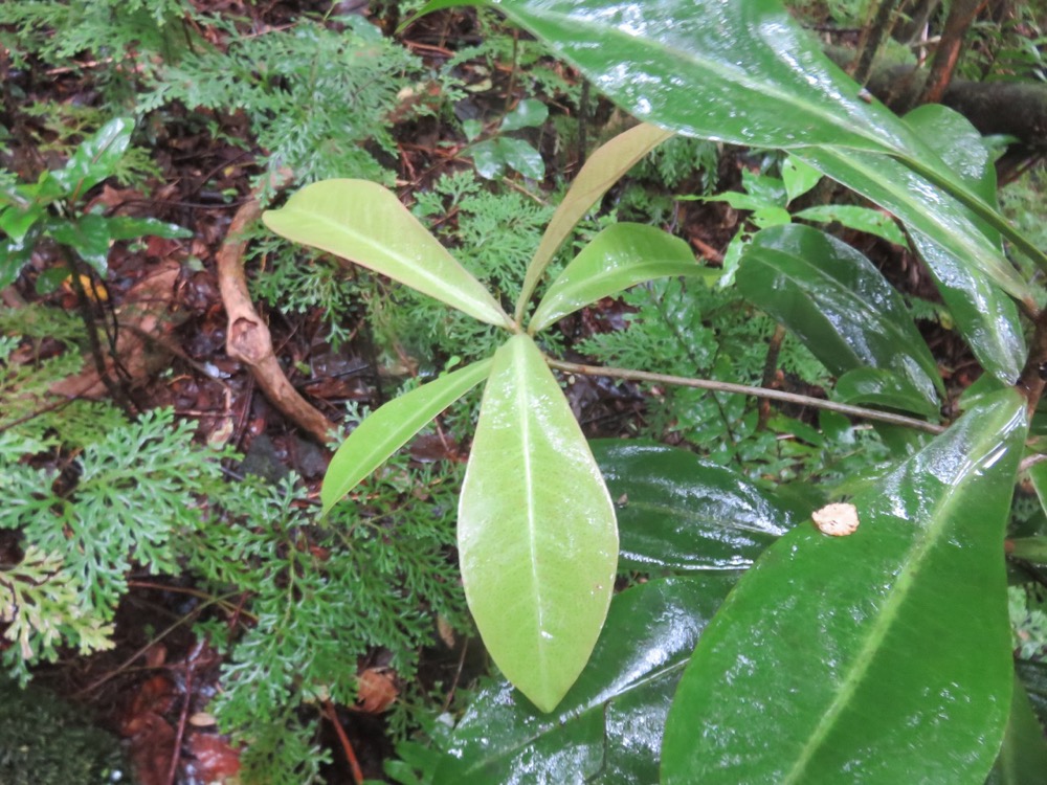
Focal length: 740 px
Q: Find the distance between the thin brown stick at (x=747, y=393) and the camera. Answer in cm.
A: 26.4
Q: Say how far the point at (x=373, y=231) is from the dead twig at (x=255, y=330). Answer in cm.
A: 26.3
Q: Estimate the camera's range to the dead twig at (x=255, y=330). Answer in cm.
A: 52.6
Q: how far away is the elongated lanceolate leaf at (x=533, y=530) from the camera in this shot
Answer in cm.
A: 23.7
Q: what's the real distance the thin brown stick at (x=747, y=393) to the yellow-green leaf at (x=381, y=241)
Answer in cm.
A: 15.2
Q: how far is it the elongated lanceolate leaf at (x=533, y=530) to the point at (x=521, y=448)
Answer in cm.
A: 2.9
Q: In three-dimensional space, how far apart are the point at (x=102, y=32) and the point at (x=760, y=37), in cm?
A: 49.5
